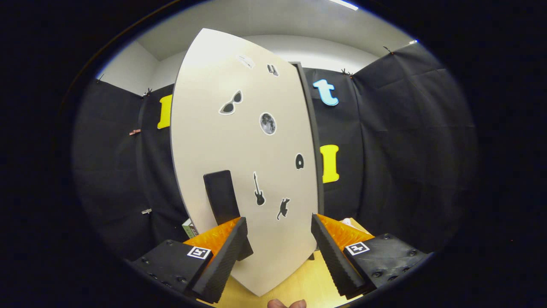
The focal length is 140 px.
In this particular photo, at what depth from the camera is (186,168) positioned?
0.124 meters

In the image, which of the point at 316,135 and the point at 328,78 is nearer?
the point at 316,135

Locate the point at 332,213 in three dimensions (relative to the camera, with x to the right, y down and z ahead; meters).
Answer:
(0.508, 0.572, 1.136)

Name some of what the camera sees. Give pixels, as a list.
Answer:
- dark upright handle [221, 196]
- light wooden tabletop [307, 282]
- pale cabinet door [239, 146]

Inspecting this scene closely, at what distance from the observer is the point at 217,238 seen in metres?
0.093

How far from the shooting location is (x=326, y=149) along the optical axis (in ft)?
3.347

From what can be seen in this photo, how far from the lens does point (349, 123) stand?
3.284 ft

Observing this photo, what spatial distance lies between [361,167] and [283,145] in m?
1.073

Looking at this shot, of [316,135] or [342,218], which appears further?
[342,218]

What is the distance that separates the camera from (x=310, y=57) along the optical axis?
936 mm

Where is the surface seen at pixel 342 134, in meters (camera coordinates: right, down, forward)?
(0.512, -0.231, 1.009)

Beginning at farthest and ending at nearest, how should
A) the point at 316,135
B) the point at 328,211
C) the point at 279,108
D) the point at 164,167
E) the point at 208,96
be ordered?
the point at 328,211 > the point at 164,167 > the point at 316,135 > the point at 279,108 > the point at 208,96

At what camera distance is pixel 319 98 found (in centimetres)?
94.8

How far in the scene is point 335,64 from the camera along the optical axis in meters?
0.954

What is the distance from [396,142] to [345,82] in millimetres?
737

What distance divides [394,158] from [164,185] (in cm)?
164.9

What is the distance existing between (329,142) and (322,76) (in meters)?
0.641

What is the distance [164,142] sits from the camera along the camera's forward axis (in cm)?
73.8
